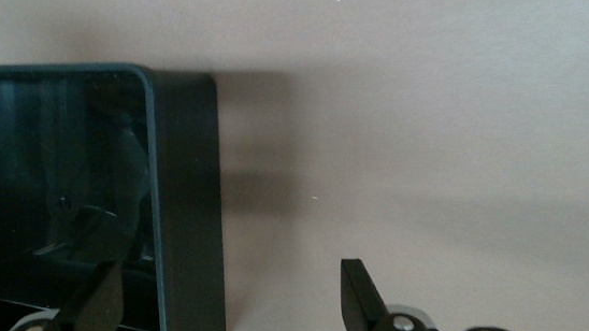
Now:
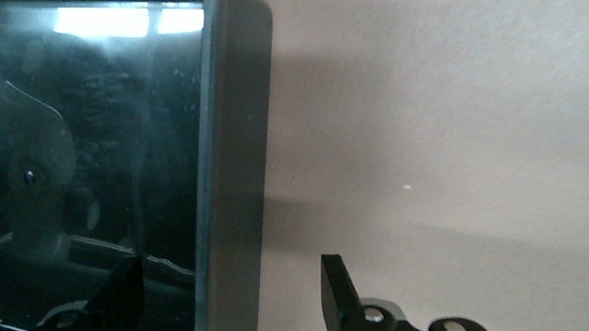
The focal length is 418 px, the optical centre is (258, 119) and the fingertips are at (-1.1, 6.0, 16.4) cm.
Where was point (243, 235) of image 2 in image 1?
[200, 231]
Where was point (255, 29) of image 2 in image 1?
[195, 105]
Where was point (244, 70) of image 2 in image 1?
[188, 133]
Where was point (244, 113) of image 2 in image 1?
[188, 157]
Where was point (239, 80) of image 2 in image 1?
[183, 142]
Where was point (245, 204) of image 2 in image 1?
[198, 212]
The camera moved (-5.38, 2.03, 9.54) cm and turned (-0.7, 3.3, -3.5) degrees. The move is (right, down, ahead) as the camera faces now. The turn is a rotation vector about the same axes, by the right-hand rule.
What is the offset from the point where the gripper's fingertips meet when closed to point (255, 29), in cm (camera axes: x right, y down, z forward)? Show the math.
Match in image 1: (195, 105)
Lens distortion: small
With the camera's turn undone = (195, 105) rotated by (0.7, -3.3, 3.5) degrees = (171, 95)
Shift in x = 171 - 255 = -84 px
Pixels from centre = 171 - 258 = -87 px
Depth = (focal length * move right - pixels from centre * move ahead) / shift = (418 * (-5.38) - (-87) * 9.54) / (-84) = (-2248.84 - (-829.98)) / (-84) = -1418.86 / (-84) = 16.9 cm
Right of the camera = (x - centre x) * depth / focal length = (255 - 258) * 16.9 / 418 = -0.1 cm
Down from the camera = (y - centre y) * depth / focal length = (29 - 119) * 16.9 / 418 = -3.6 cm
From the fingertips = (right, down, depth) - fingertips = (-0.1, -3.6, 16.9) - (-1.1, 6.0, 16.4) = (1.0, -9.6, 0.5) cm
Between the fingers? no
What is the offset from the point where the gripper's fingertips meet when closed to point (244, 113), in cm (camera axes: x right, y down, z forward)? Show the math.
Match in image 1: (188, 157)
Lens distortion: small
With the camera's turn undone = (188, 157) rotated by (0.7, -3.3, 3.5) degrees = (161, 147)
Shift in x = 161 - 244 = -83 px
Pixels from centre = 161 - 258 = -97 px
Depth = (focal length * move right - pixels from centre * move ahead) / shift = (418 * (-5.38) - (-97) * 9.54) / (-83) = (-2248.84 - (-925.38)) / (-83) = -1323.46 / (-83) = 15.9 cm
Right of the camera = (x - centre x) * depth / focal length = (244 - 258) * 15.9 / 418 = -0.5 cm
Down from the camera = (y - centre y) * depth / focal length = (113 - 119) * 15.9 / 418 = -0.2 cm
From the fingertips = (right, down, depth) - fingertips = (-0.5, -0.2, 15.9) - (-1.1, 6.0, 16.4) = (0.6, -6.2, -0.5) cm
Between the fingers? no
